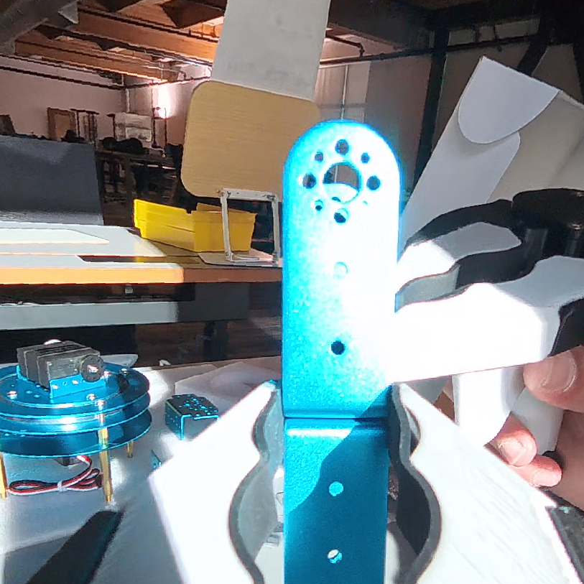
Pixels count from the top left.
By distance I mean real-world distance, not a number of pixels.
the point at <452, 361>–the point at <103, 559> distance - 4.1 inches
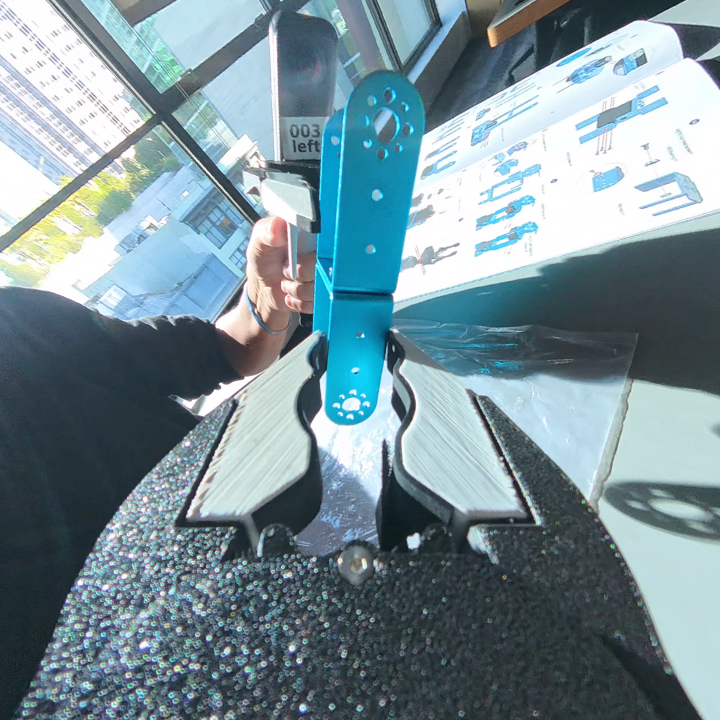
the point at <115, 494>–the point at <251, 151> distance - 92.6 inches
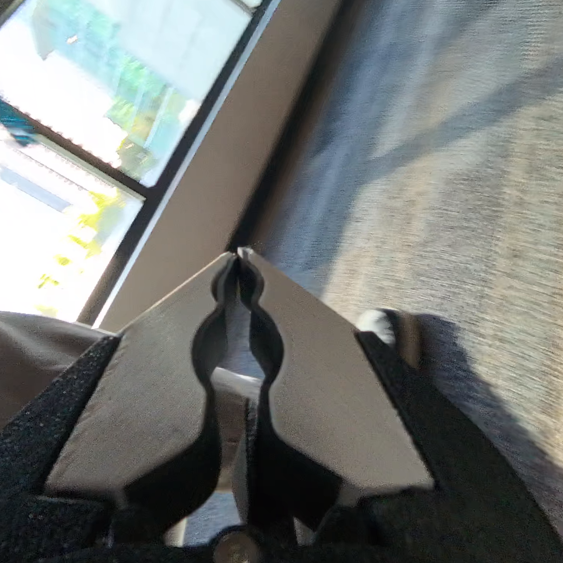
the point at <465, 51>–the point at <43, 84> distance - 58.9 inches
